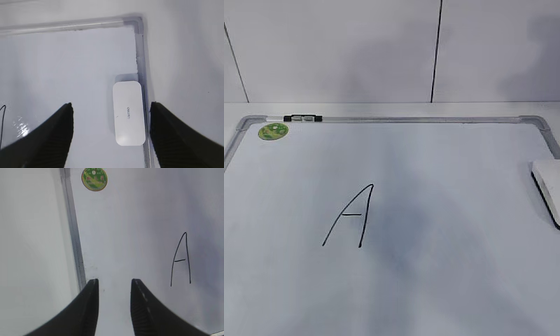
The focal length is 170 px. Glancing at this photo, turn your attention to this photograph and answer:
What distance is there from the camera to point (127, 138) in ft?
1.129

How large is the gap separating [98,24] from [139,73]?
5.85 inches

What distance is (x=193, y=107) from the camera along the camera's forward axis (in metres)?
0.372

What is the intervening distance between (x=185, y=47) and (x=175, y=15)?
0.252ft

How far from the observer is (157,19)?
397 millimetres

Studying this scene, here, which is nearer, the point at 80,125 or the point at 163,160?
the point at 163,160

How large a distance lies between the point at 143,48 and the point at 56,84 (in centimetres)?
21.5

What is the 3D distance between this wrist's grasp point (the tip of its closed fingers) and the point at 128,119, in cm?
23.2

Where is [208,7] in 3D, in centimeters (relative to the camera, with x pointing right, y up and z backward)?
(21.5, 15.7, -38.9)

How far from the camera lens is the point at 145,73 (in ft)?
1.264

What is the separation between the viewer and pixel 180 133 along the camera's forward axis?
80 millimetres

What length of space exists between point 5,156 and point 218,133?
0.407 meters

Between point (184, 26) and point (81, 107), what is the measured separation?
29.7 centimetres

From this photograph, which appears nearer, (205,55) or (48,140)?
(48,140)

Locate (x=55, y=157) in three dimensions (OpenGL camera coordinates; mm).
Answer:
(-29, -40, -86)

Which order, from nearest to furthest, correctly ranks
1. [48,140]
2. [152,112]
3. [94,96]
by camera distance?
[48,140] → [152,112] → [94,96]

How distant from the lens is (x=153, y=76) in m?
0.386

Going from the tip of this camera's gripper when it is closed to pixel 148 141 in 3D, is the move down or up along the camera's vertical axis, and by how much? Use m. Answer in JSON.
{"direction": "down", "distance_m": 0.110}

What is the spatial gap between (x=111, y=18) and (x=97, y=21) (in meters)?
0.034

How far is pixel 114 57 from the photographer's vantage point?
1.289 ft

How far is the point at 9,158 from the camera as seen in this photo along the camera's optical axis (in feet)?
0.202

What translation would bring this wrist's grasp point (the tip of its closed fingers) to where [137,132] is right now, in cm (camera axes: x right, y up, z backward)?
(5.0, -8.3, -22.0)

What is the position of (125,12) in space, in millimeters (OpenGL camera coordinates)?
(30, 151, -401)

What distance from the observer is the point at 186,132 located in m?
0.081

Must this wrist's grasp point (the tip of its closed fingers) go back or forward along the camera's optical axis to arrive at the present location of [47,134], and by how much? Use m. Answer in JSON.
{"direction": "back", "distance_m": 0.041}

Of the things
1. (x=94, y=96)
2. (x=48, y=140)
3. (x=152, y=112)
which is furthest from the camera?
(x=94, y=96)

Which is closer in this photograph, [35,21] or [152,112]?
[152,112]
